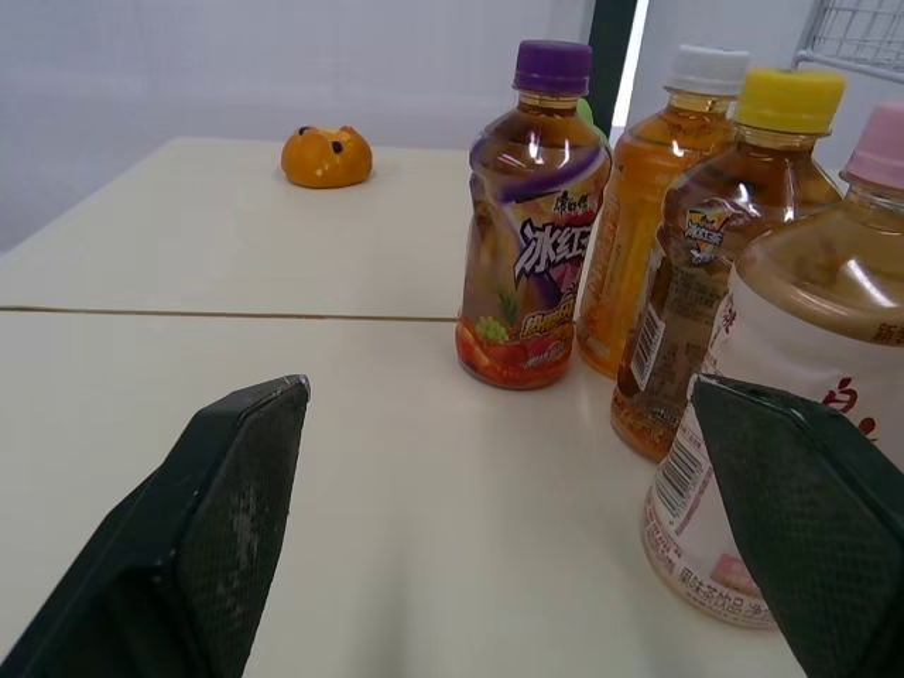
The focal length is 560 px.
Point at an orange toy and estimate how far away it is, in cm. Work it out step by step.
Position in the image: (325, 156)
Opposite edges: (280, 157), (372, 157)
Size in the image = 372 - 280 = 92 px
Actual size ≈ 8.4 cm
Distance = focal length · actual size / size in the image = 560 · 8.4 / 92 = 51.1 cm
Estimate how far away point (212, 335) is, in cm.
30.0
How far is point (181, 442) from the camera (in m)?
0.071
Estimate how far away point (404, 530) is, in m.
0.204
